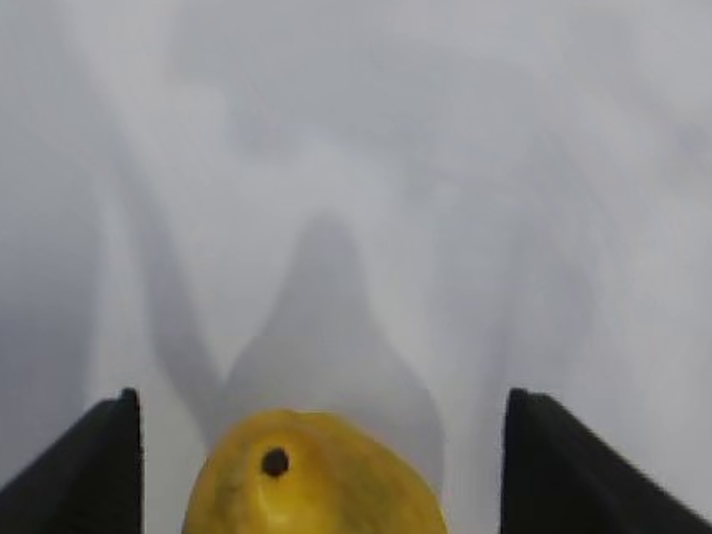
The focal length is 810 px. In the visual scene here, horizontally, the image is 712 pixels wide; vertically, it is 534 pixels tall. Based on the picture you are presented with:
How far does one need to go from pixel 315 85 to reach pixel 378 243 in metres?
0.067

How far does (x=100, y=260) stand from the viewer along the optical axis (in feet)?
0.986

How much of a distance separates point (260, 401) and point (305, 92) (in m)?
0.119

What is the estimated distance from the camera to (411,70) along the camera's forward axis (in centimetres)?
31.4

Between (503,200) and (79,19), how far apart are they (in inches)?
7.16

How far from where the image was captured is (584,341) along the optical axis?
11.32 inches

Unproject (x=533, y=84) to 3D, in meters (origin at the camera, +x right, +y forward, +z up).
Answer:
(0.066, 0.311, 0.069)

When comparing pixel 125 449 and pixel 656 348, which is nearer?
pixel 125 449

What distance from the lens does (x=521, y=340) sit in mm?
288

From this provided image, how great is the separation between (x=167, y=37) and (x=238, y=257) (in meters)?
0.095

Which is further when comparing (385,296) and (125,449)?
(385,296)

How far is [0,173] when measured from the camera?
31.1 centimetres

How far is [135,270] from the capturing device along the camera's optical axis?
0.981 ft

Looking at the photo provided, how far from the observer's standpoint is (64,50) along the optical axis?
322 mm

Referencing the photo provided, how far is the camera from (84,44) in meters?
0.322

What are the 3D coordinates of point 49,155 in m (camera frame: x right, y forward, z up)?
(-0.118, 0.312, 0.043)

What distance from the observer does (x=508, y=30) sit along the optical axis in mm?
316

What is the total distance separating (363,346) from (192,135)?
0.105 meters

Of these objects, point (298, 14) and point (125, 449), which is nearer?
point (125, 449)

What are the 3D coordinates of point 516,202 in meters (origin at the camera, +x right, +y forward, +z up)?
(0.058, 0.300, 0.024)

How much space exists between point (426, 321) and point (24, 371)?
14.6 centimetres
